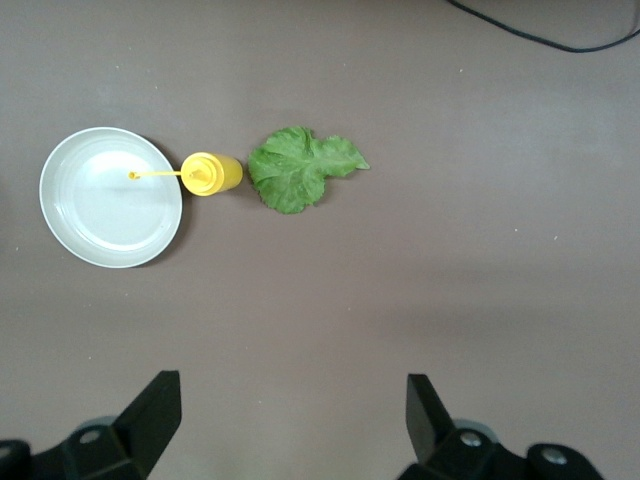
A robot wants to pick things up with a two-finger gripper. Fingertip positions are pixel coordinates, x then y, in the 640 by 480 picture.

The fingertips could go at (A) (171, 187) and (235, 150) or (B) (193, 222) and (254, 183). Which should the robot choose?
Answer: A

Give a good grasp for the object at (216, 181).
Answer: [[204, 143], [207, 204]]

